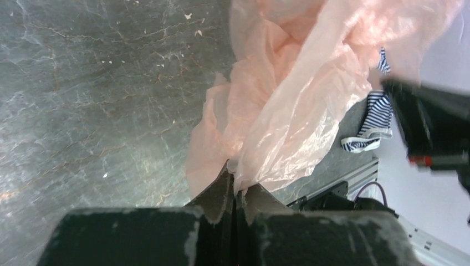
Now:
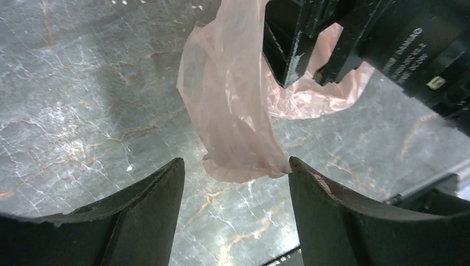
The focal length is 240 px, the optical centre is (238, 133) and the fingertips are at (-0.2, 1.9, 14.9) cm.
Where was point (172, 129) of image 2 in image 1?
[138, 148]
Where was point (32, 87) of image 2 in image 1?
[40, 118]
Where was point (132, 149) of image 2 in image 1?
[108, 162]
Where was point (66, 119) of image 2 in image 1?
[62, 140]
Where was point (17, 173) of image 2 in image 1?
[22, 178]
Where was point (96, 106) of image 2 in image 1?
[85, 131]
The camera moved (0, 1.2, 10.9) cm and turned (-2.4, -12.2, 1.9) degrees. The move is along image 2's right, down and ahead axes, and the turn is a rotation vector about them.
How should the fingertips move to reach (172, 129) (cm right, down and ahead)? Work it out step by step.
In image 1: (138, 148)
Lens distortion: small
Corrected for the turn = (138, 148) rotated by (2.4, 12.2, -1.9) degrees = (194, 140)
Disparity in x = 194 - 172 = 22 px
Pixels from centre = 194 - 238 = -44 px
Depth = (focal length * move right - pixels from centre * move ahead) / disparity = (240 * 0 - (-44) * 10.9) / 22 = (0 - (-479.6)) / 22 = 479.6 / 22 = 21.8 cm
Right of the camera = (x - centre x) * depth / focal length = (172 - 238) * 21.8 / 240 = -6.0 cm
Down from the camera = (y - centre y) * depth / focal length = (129 - 133) * 21.8 / 240 = -0.4 cm
From the fingertips = (right, down, depth) - fingertips = (-6.0, -0.4, 21.8) - (-0.2, 1.9, 14.9) = (-5.8, -2.3, 6.9) cm
Between the fingers? no
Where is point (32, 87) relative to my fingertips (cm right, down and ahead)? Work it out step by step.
In image 1: (40, 118)
Lens distortion: small
Corrected for the turn = (40, 118) rotated by (2.4, 12.2, -1.9) degrees = (113, 115)
Disparity in x = 113 - 32 = 81 px
Pixels from centre = 113 - 238 = -125 px
Depth = (focal length * move right - pixels from centre * move ahead) / disparity = (240 * 0 - (-125) * 10.9) / 81 = (0 - (-1362.5)) / 81 = 1362.5 / 81 = 16.8 cm
Right of the camera: about -14.6 cm
Down from the camera: about -3.3 cm
From the fingertips = (right, down, depth) - fingertips = (-14.6, -3.3, 16.8) - (-0.2, 1.9, 14.9) = (-14.4, -5.2, 1.9) cm
Between the fingers? no
